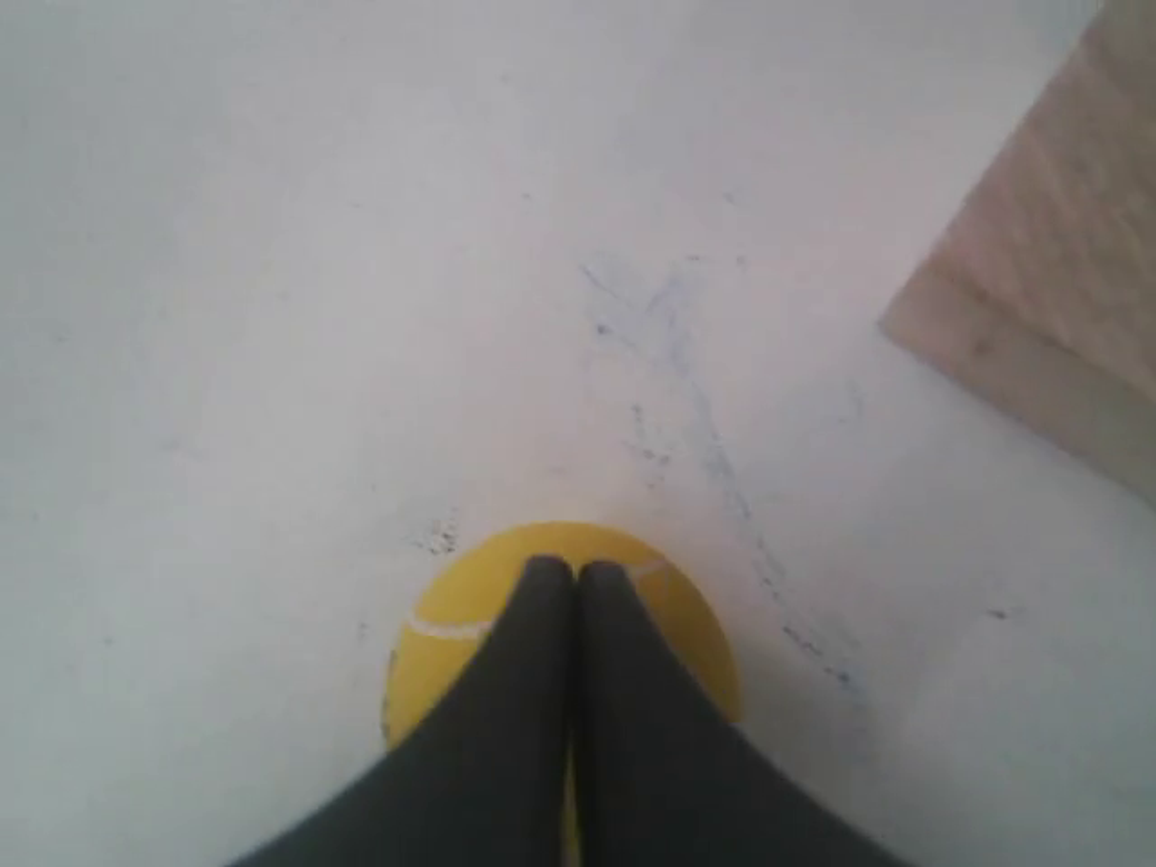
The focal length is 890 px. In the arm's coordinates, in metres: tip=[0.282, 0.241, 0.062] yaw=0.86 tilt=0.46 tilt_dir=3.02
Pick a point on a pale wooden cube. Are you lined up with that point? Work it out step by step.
Pale wooden cube: pixel (1057, 316)
Where the gripper would land: (636, 572)
Offset right in the image ≈ 0.060 m
Offset up in the image ≈ 0.044 m
Image right, in the arm's axes = (cos(yaw), sin(yaw)) = (cos(0.86), sin(0.86)) = (0.652, 0.758)
Image up, in the arm's axes = (-sin(yaw), cos(yaw)) = (-0.758, 0.652)
Move = offset right × image right + offset up × image up = 0.060 × (0.652, 0.758) + 0.044 × (-0.758, 0.652) = (0.006, 0.074) m
New position = tip + move = (0.282, 0.241) + (0.006, 0.074) = (0.288, 0.315) m
Length of the move = √(0.006² + 0.074²) = 0.074 m
Lined up (within 0.02 m)? 0.074 ≥ 0.02, so no
